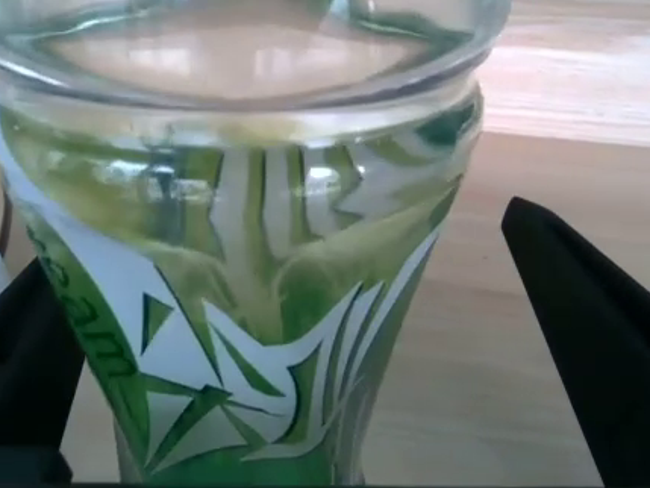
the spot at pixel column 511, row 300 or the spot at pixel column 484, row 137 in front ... The spot at pixel column 511, row 300
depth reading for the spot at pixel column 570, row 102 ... 41.8 cm
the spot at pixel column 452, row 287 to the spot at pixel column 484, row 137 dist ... 19.5 cm
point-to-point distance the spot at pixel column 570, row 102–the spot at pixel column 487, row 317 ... 24.7 cm
